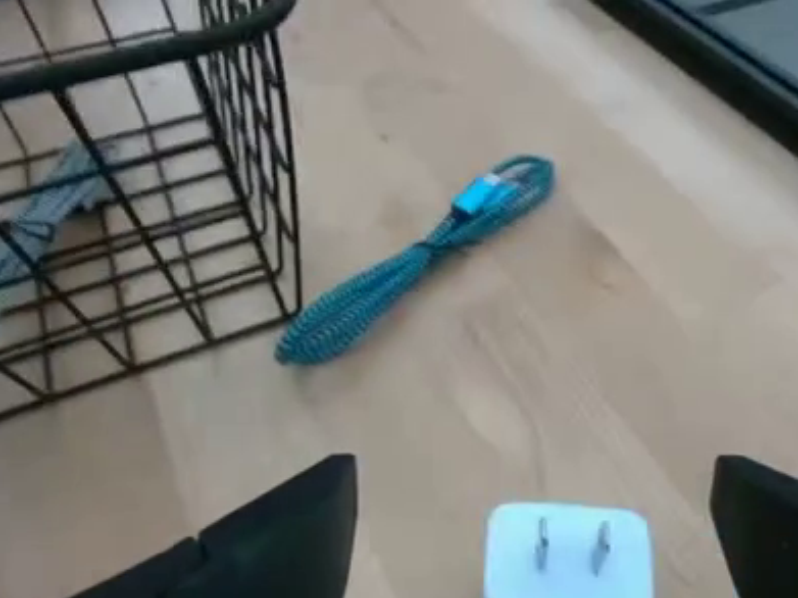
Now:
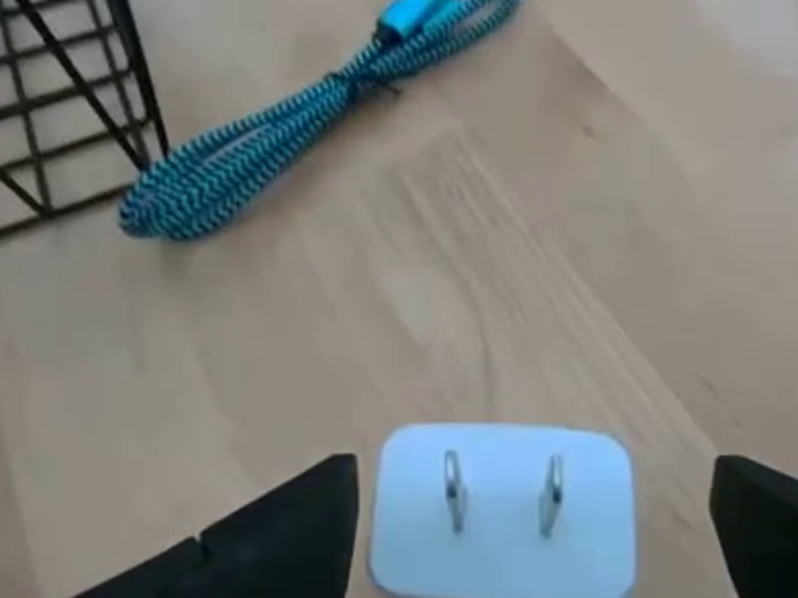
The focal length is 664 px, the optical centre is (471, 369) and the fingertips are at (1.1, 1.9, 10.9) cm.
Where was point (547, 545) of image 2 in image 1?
[597, 580]
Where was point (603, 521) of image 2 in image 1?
[632, 563]
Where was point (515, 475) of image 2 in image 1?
[577, 534]
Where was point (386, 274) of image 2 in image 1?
[461, 392]
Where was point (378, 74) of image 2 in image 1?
[453, 243]
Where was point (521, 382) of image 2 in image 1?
[563, 474]
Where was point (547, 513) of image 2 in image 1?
[598, 558]
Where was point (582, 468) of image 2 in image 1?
[621, 528]
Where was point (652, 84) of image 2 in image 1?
[653, 252]
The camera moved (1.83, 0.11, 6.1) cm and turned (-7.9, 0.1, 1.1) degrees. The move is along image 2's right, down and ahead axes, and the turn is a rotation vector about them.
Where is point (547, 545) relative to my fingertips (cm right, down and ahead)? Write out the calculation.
Same point in image 1: (597, 580)
Lens distortion: small
With the camera's turn undone = (597, 580) rotated by (7.9, -0.1, -1.1) degrees = (595, 480)
Disparity in y = 480 − 545 = -65 px
Pixels from centre = 480 − 369 = 111 px
Depth = (focal length × move down − pixels from centre × move ahead) ÷ disparity = (664 × 0.11 − 111 × 6.1) ÷ (-65) = (73.04 − 677.1) ÷ (-65) = -604.06 ÷ (-65) = 9.3 cm
Right of the camera = (x − centre x) × depth ÷ focal length = (547 − 471) × 9.3 ÷ 664 = 1.1 cm
Down from the camera = (y − centre y) × depth ÷ focal length = (545 − 369) × 9.3 ÷ 664 = 2.5 cm
Offset = (right, down, depth) − fingertips = (1.1, 2.5, 9.3) − (1.1, 1.9, 10.9) = (0.0, 0.6, -1.6) cm
If I closed now, would that point be between the fingertips? yes
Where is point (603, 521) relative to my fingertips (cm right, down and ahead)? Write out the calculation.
Same point in image 1: (632, 563)
Lens distortion: small
With the camera's turn undone = (632, 563) rotated by (7.9, -0.1, -1.1) degrees = (629, 464)
Disparity in y = 464 − 521 = -57 px
Pixels from centre = 464 − 369 = 95 px
Depth = (focal length × move down − pixels from centre × move ahead) ÷ disparity = (664 × 0.11 − 95 × 6.1) ÷ (-57) = (73.04 − 579.5) ÷ (-57) = -506.46 ÷ (-57) = 8.9 cm
Right of the camera = (x − centre x) × depth ÷ focal length = (603 − 471) × 8.9 ÷ 664 = 1.8 cm
Down from the camera = (y − centre y) × depth ÷ focal length = (521 − 369) × 8.9 ÷ 664 = 2.0 cm
Offset = (right, down, depth) − fingertips = (1.8, 2.0, 8.9) − (1.1, 1.9, 10.9) = (0.7, 0.1, -2.0) cm
If I closed now, would that point be between the fingertips? yes
